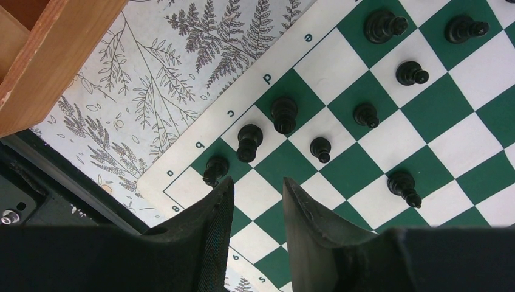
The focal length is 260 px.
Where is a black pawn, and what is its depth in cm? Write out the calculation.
Pixel: (401, 180)
Edge pixels: (390, 176), (421, 198)
Apparent size = √((421 - 390)² + (198 - 176)²) = 38 px
Real size ≈ 2.7 cm
Distance = focal length · real size / apparent size = 260 · 2.7 / 38 = 18.5 cm
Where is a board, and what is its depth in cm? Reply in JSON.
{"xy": [442, 138], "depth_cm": 19.2}
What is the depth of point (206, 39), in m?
0.18
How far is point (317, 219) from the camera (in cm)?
8.4
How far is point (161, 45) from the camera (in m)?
0.18
